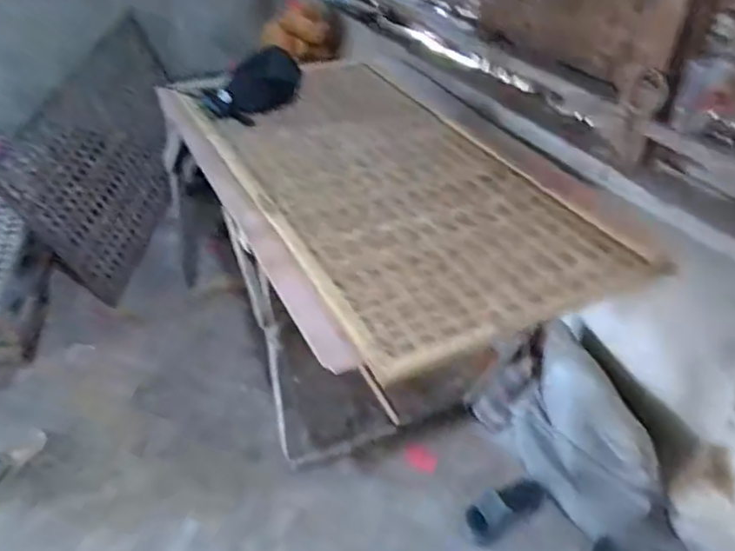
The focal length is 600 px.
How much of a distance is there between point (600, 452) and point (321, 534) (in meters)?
0.732

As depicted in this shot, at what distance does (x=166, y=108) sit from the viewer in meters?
1.630

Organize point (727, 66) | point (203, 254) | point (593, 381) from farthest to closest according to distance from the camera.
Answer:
1. point (203, 254)
2. point (593, 381)
3. point (727, 66)

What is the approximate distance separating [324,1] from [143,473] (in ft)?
5.711

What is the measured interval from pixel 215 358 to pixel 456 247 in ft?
3.609

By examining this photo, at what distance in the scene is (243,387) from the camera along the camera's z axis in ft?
6.192

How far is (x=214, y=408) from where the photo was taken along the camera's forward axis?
6.065 feet

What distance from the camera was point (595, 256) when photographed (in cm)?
113.8

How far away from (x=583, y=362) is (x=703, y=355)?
0.308 metres

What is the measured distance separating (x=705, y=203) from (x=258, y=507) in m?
1.245

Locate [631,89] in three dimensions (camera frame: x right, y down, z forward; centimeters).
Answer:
(58.3, -41.0, 132.7)

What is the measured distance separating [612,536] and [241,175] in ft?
4.100

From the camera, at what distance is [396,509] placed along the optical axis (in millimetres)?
1435

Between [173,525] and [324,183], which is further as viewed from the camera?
[173,525]

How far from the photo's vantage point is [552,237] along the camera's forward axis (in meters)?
1.179

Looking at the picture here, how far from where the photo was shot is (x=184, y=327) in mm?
1995

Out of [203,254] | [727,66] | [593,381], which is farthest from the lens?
[203,254]

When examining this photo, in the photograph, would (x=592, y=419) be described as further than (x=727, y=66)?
Yes

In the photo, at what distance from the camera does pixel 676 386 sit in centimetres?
137.7

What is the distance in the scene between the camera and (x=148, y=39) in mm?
2532

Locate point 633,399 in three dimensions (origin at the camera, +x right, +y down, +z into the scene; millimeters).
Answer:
(648, 302, 1466)

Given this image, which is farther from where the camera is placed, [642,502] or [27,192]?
[27,192]

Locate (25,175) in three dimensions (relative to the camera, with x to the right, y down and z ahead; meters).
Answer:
(-1.074, -0.313, 1.852)
